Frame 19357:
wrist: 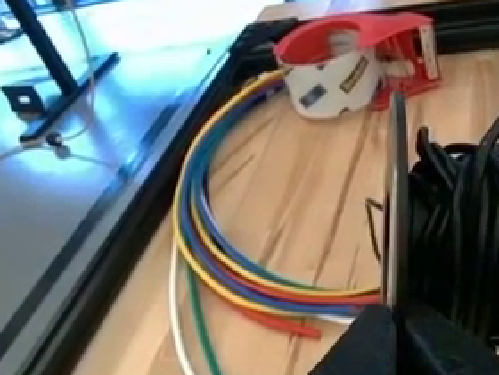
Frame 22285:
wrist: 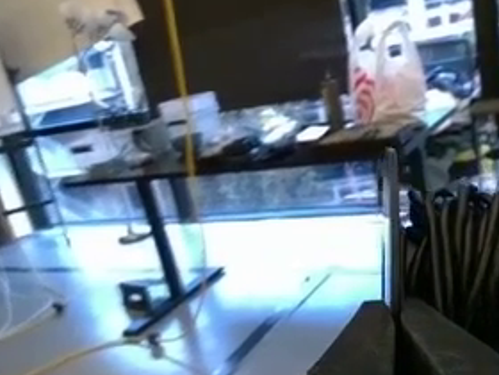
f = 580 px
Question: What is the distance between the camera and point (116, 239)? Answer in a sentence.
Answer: By my estimate, point (116, 239) is 432.2 cm from the camera.

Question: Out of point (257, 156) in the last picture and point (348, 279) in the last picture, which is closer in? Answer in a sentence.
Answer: Weighing point (257, 156) in the last picture against point (348, 279) in the last picture for camera distance, the nearer is point (257, 156) in the last picture.

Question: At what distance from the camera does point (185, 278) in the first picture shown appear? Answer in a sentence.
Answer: The range from the camera to point (185, 278) in the first picture shown is 39.5 cm.

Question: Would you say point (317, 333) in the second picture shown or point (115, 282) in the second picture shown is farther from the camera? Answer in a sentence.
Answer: Between point (317, 333) in the second picture shown and point (115, 282) in the second picture shown, the object deeper in the scene is point (115, 282) in the second picture shown.

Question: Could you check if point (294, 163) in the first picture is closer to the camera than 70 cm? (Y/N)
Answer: Y

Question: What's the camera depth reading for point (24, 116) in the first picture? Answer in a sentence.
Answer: The camera is separated from point (24, 116) in the first picture by 292.3 cm.

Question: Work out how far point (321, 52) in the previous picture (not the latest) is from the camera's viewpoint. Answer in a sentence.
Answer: In camera coordinates, point (321, 52) in the previous picture (not the latest) has a depth of 51.6 cm.

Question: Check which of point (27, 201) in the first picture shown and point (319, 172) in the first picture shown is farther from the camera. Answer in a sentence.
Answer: Comparing point (319, 172) in the first picture shown and point (27, 201) in the first picture shown, the more distant object is point (27, 201) in the first picture shown.

